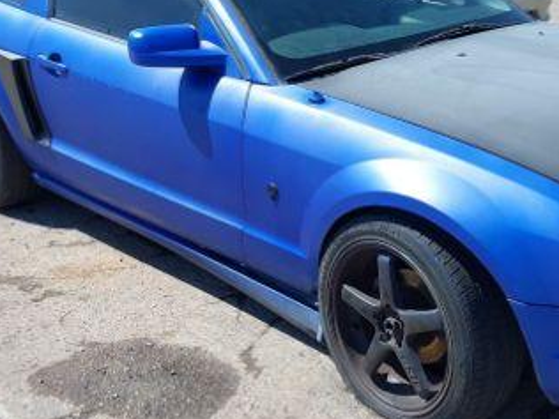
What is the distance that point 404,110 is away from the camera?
2906 mm

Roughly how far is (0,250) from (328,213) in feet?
7.34

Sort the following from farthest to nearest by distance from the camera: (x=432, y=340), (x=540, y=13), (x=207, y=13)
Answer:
(x=540, y=13)
(x=207, y=13)
(x=432, y=340)

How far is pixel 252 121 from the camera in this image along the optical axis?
3.19 meters

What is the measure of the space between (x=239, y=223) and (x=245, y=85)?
0.50 m

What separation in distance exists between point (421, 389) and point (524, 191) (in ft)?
2.51

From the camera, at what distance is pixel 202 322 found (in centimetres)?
380

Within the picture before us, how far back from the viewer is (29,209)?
5.12 m

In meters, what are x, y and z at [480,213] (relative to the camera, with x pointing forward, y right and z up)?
(2.51, 0.56, -0.01)

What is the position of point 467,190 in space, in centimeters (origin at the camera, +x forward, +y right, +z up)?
(255, 53, 5)

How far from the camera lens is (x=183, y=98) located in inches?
136

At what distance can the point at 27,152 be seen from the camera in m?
4.63

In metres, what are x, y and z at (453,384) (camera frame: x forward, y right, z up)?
(2.70, 0.51, -0.52)

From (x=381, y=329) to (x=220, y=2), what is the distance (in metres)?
1.35

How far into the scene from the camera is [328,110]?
3007 millimetres

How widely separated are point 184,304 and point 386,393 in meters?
1.21

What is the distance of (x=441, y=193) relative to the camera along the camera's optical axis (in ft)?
8.51

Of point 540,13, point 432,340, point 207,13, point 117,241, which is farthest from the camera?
point 540,13

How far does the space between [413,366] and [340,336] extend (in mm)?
327

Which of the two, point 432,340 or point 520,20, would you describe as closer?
point 432,340

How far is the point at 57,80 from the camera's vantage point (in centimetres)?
416

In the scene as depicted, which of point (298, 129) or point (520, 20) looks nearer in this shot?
point (298, 129)
